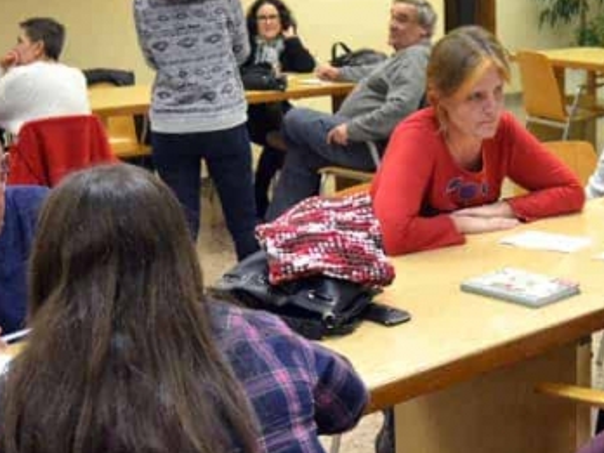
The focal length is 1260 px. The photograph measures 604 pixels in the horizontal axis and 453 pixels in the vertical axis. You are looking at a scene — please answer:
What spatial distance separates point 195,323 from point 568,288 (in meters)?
1.25

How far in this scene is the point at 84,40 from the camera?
26.3 feet

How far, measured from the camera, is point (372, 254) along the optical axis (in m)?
2.46

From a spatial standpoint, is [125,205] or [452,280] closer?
[125,205]

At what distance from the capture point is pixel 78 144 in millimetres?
4467

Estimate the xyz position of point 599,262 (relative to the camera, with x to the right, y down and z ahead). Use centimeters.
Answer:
(67, 8, 282)

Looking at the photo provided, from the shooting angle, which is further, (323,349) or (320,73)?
(320,73)

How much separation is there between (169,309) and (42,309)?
0.15 metres

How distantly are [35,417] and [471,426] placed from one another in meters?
1.53

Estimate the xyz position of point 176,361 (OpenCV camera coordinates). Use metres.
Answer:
(-0.14, 0.16, 1.48)

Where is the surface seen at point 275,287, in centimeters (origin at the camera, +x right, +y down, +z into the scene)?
(-5, 12, 242)

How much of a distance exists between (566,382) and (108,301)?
165cm

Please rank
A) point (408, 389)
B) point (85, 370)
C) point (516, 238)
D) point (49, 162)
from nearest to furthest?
point (85, 370) < point (408, 389) < point (516, 238) < point (49, 162)

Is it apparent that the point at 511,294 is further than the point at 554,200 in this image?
No

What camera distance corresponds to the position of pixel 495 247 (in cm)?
301

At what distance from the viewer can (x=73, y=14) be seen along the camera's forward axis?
795 centimetres

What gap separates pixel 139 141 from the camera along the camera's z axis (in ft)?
22.1

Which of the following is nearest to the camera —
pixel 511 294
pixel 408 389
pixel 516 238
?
pixel 408 389

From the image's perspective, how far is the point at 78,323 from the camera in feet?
4.83

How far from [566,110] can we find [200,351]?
20.7 ft

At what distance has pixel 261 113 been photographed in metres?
6.68

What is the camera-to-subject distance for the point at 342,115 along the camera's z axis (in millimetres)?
5141

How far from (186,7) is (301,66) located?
2.81 meters
